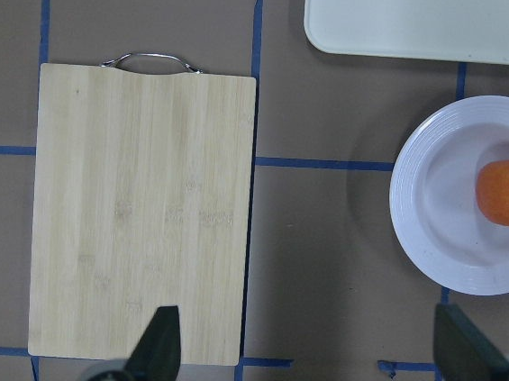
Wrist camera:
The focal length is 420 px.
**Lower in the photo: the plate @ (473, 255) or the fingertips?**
the fingertips

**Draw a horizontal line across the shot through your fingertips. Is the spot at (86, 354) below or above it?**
below

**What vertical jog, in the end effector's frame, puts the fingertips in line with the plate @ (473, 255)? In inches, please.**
3.2 inches down

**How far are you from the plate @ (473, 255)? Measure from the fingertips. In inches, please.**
15.4 inches

